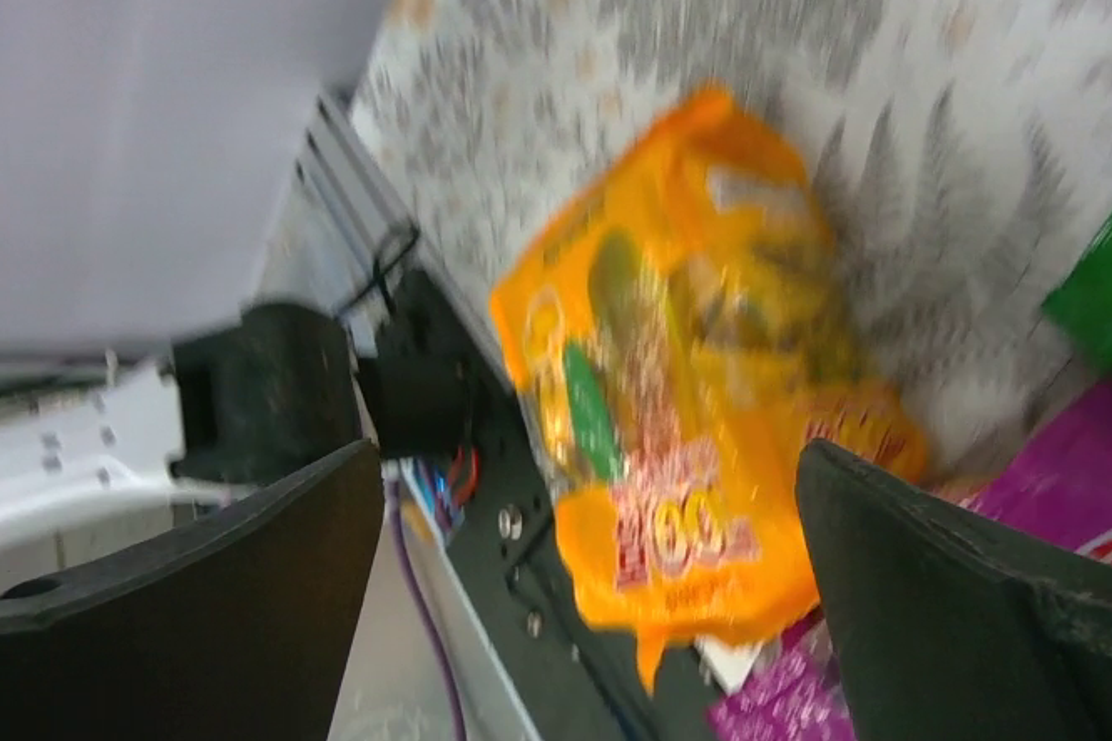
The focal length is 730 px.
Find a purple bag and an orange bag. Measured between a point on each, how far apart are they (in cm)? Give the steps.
Purple bag: at (1104, 490), depth ≈ 16.0 cm
Orange bag: at (686, 365), depth ≈ 22.8 cm
Gap across the image ≈ 8.9 cm
Depth gap = 22.8 - 16.0 = 6.8 cm
Distance = √(gap across the image² + depth gap²) = √(8.9² + 6.8²) = 11.2 cm
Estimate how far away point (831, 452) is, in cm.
13.1
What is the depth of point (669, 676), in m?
0.319
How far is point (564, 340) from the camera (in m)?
0.268
